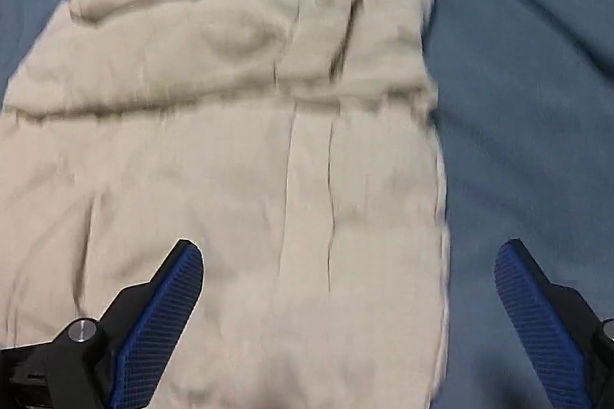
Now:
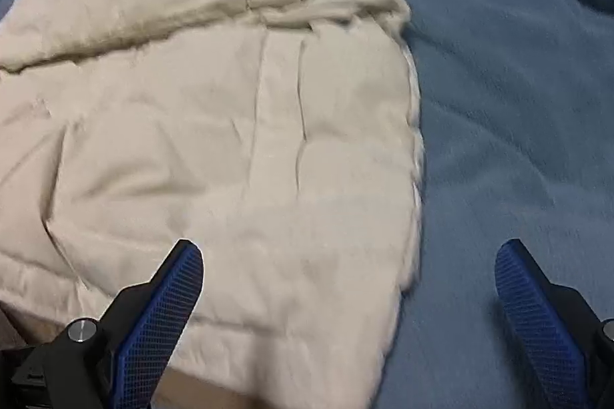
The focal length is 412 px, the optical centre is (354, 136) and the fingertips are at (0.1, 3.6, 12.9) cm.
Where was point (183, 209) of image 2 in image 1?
[216, 298]
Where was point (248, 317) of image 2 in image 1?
out of view
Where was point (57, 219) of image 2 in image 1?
[88, 296]
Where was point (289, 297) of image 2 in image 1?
[326, 398]
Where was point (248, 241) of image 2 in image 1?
[284, 340]
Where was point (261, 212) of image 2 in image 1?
[294, 308]
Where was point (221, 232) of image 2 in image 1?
[256, 326]
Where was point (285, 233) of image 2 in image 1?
[319, 334]
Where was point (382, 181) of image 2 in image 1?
[412, 283]
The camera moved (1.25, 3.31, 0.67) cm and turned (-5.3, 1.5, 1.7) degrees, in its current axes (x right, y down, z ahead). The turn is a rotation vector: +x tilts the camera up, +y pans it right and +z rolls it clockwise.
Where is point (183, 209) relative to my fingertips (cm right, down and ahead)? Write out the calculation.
Match in image 1: (216, 298)
Lens distortion: too large to triangulate
Depth by eye ~ 21.6 cm
Right of the camera ~ -9.6 cm
Down from the camera ~ 4.2 cm
Offset = (right, down, depth) - fingertips = (-9.6, 4.2, 21.6) - (0.1, 3.6, 12.9) = (-9.7, 0.6, 8.7) cm
Would the fingertips close on that exact spot? no
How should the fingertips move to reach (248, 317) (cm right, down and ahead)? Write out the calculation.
Match in image 1: out of view, so can't triangulate
Depth by eye ~ 15.2 cm
Right of the camera ~ -4.3 cm
Down from the camera ~ 7.3 cm
Offset = (right, down, depth) - fingertips = (-4.3, 7.3, 15.2) - (0.1, 3.6, 12.9) = (-4.4, 3.7, 2.3) cm
Would the fingertips close on that exact spot? no
